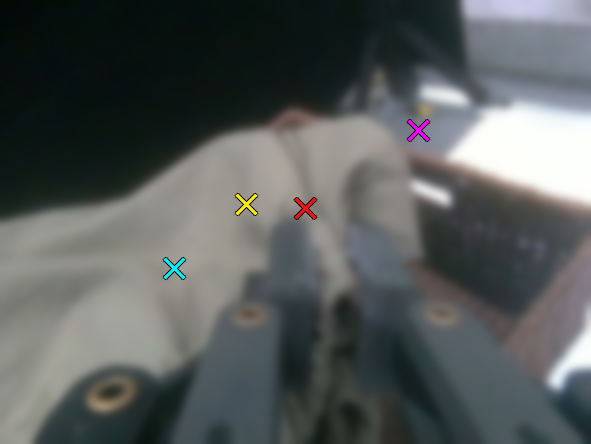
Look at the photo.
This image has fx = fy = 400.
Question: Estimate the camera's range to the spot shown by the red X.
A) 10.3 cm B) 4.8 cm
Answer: A)

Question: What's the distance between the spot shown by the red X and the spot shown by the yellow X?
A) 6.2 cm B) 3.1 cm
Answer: B)

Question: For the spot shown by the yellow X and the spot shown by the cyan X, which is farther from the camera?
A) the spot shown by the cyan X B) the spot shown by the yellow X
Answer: A)

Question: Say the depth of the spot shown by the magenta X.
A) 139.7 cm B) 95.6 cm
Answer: A)

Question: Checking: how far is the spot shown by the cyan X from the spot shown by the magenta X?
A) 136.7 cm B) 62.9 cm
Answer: A)

